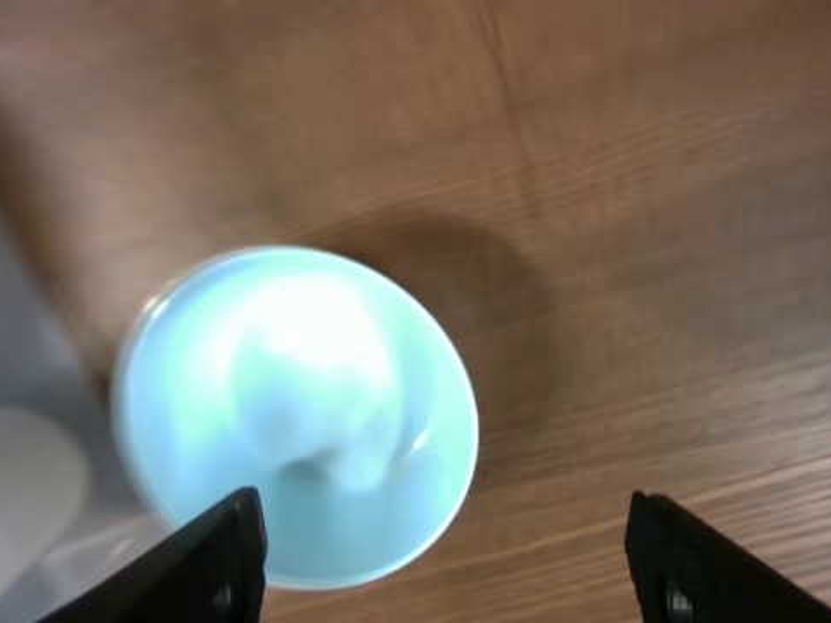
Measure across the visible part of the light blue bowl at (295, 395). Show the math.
True span ≈ 11.6 cm
Edge pixels: (140, 320), (458, 506)
Apparent span = √((458 − 140)² + (506 − 320)²) = 368 px
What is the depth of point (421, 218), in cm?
20.8
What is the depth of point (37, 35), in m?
0.201
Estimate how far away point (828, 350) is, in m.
0.210
